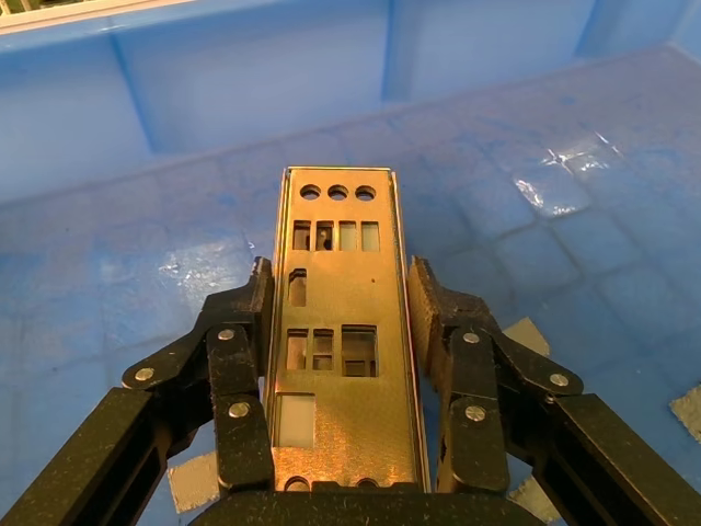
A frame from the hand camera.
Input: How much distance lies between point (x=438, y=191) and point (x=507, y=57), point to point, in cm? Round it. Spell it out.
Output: ten centimetres
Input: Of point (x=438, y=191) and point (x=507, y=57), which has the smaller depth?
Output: point (x=438, y=191)
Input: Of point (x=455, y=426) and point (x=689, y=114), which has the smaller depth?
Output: point (x=455, y=426)
